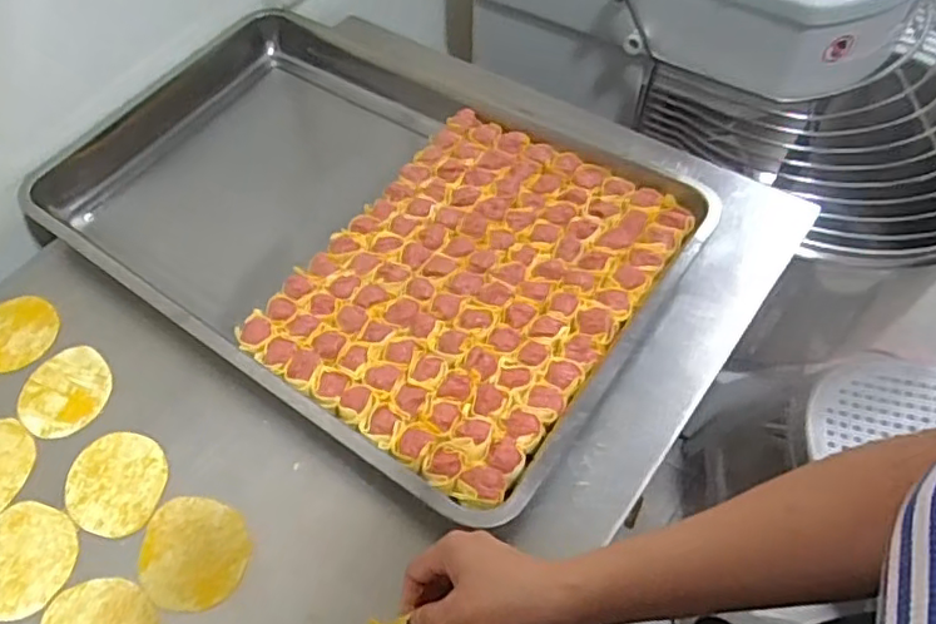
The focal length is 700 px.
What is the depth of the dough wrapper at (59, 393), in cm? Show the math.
Endpoints: (22, 426), (107, 362)
True span ≈ 9.5 cm
Span in pixels = sqrt((107 - 22)^2 + (426 - 362)^2) = 106 px
Distance from the camera = focal length * true span / span in pixels = 700 * 9.5 / 106 = 62.7 cm
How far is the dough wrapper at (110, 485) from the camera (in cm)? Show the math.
Endpoints: (116, 432), (116, 539)
True span ≈ 8.9 cm
Span in pixels = 539 - 432 = 107 px
Distance from the camera = focal length * true span / span in pixels = 700 * 8.9 / 107 = 58.2 cm
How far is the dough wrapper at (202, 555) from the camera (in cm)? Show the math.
Endpoints: (194, 496), (194, 613)
True span ≈ 8.9 cm
Span in pixels = 613 - 496 = 117 px
Distance from the camera = focal length * true span / span in pixels = 700 * 8.9 / 117 = 53.2 cm
